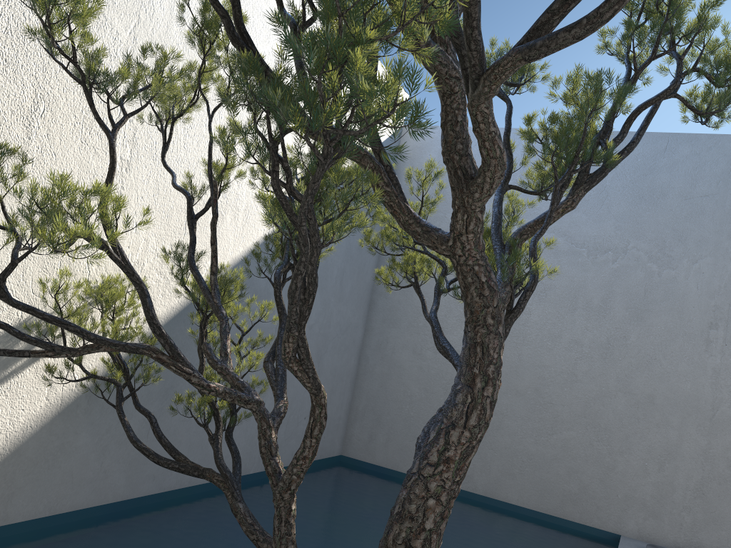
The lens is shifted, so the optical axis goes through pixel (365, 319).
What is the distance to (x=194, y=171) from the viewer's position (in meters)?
3.12

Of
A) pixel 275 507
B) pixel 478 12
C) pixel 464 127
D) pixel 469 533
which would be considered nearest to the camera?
pixel 478 12

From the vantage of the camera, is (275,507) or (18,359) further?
(18,359)

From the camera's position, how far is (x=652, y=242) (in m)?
4.32

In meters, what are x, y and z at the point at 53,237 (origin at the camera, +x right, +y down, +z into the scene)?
(-0.69, -0.18, 1.39)

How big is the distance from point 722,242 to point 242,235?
3090 mm

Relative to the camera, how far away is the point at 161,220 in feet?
9.76

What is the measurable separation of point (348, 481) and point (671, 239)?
2776 millimetres

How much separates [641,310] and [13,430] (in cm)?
377

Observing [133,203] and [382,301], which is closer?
[133,203]

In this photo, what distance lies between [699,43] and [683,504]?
10.1ft

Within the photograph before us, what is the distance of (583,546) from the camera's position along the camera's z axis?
3.96 metres

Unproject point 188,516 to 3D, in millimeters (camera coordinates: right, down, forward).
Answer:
(-881, 977, 3137)

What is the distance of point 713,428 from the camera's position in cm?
406

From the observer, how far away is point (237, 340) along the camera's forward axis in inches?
144

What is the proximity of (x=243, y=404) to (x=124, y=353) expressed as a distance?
1172 millimetres

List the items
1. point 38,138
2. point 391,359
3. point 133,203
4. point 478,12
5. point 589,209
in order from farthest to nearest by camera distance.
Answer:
1. point 391,359
2. point 589,209
3. point 133,203
4. point 38,138
5. point 478,12

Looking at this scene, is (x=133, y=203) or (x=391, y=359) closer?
(x=133, y=203)

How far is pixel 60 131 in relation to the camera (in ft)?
7.99

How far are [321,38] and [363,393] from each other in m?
4.18

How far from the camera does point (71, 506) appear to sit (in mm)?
2768

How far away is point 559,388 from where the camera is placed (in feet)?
14.7

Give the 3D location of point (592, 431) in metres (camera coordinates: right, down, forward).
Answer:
(1.56, 0.77, 4.36)
